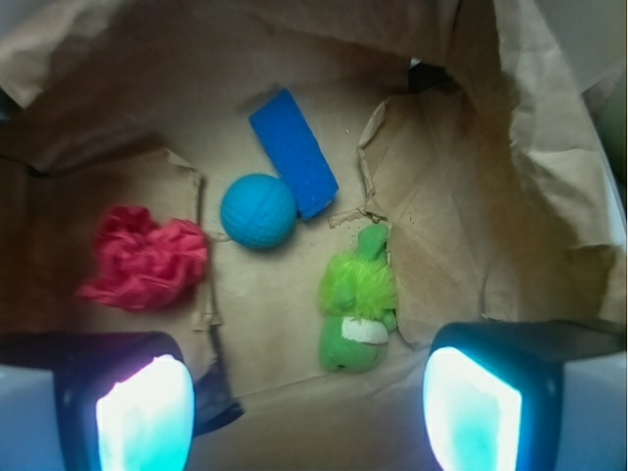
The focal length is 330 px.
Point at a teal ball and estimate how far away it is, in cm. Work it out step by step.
Position in the image: (257, 210)
Endpoints: (220, 211), (296, 211)
Size in pixels = 296 - 220 = 76 px
Actual size ≈ 3.8 cm
Depth = focal length · actual size / size in pixels = 330 · 3.8 / 76 = 16.5 cm
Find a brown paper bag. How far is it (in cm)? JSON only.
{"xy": [471, 196], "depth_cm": 18.8}
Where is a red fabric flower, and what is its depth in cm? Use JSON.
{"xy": [145, 257], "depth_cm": 14.3}
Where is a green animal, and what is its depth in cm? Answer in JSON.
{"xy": [358, 305], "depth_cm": 15.8}
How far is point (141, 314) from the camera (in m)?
0.181
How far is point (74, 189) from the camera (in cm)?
18.6
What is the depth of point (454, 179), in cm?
19.1
